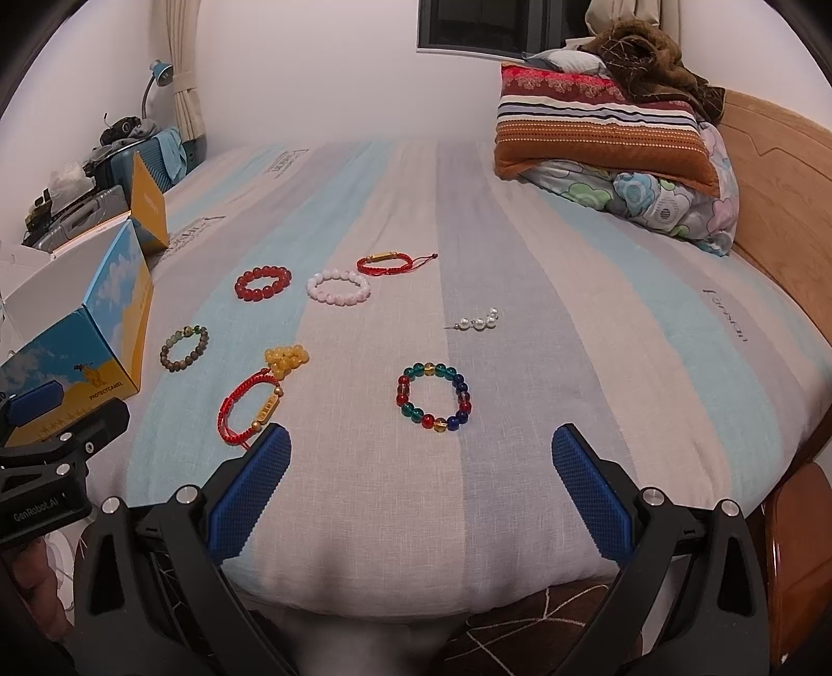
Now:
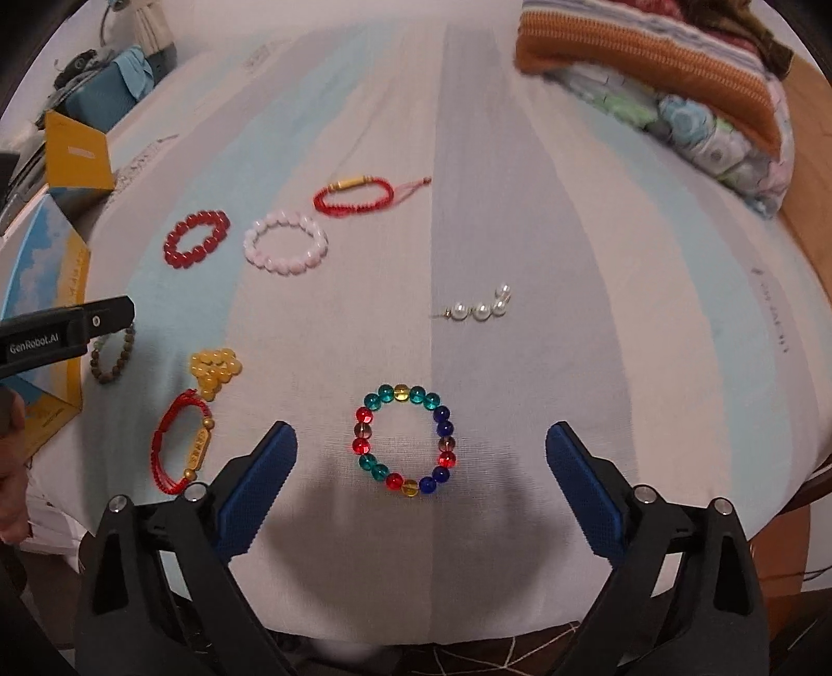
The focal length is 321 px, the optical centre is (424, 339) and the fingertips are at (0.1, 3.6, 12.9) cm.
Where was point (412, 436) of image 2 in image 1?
[438, 393]
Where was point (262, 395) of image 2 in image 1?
[324, 374]
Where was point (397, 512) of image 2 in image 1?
[431, 442]
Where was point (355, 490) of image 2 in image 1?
[399, 429]
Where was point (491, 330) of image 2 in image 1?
[487, 336]
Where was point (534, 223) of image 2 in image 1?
[512, 276]
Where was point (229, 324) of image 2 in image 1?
[298, 333]
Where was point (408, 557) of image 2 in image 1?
[442, 476]
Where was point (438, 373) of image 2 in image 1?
[453, 359]
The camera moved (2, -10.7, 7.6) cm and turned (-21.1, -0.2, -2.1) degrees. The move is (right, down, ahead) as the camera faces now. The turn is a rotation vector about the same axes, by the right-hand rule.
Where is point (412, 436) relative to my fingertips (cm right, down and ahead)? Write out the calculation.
Match in image 1: (438, 393)
Lens distortion: small
Corrected for the turn = (438, 393) rotated by (21.1, 0.2, 2.1) degrees = (439, 274)
Shift in y = 274 - 436 = -162 px
Pixels from centre = 274 - 339 = -65 px
Depth = (focal length * move down - pixels from centre * move ahead) / shift = (321 * (-10.7) - (-65) * 7.6) / (-162) = (-3434.7 - (-494)) / (-162) = -2940.7 / (-162) = 18.2 cm
Right of the camera ≈ -0.7 cm
Down from the camera ≈ 5.7 cm
From the fingertips = (right, down, depth) - fingertips = (-0.7, 5.7, 18.2) - (0.1, 3.6, 12.9) = (-0.8, 2.1, 5.3) cm
If I closed now, would that point be between the fingertips? no
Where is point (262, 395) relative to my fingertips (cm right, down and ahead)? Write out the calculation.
Match in image 1: (324, 374)
Lens distortion: large, but it has little effect on this depth
Corrected for the turn = (324, 374) rotated by (21.1, 0.2, 2.1) degrees = (323, 250)
Shift in y = 250 - 395 = -145 px
Pixels from centre = 250 - 339 = -89 px
Depth = (focal length * move down - pixels from centre * move ahead) / shift = (321 * (-10.7) - (-89) * 7.6) / (-145) = (-3434.7 - (-676.4)) / (-145) = -2758.3 / (-145) = 19.0 cm
Right of the camera ≈ -10.7 cm
Down from the camera ≈ 3.8 cm
From the fingertips = (right, down, depth) - fingertips = (-10.7, 3.8, 19.0) - (0.1, 3.6, 12.9) = (-10.8, 0.2, 6.1) cm
If I closed now, would that point be between the fingertips? no
